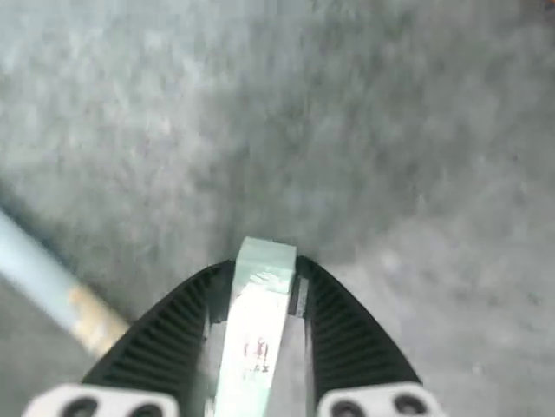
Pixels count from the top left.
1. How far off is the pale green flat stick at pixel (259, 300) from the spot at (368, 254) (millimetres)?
I'd say 37 millimeters.
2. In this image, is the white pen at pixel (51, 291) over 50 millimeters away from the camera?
Yes
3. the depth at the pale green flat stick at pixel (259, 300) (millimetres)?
It's about 113 millimeters away.
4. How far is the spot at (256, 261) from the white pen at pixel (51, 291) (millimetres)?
Around 65 millimeters.
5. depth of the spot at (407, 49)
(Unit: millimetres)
Approximately 100 millimeters.
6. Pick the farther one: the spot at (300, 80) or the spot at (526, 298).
the spot at (526, 298)
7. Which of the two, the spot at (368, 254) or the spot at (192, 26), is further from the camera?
the spot at (368, 254)
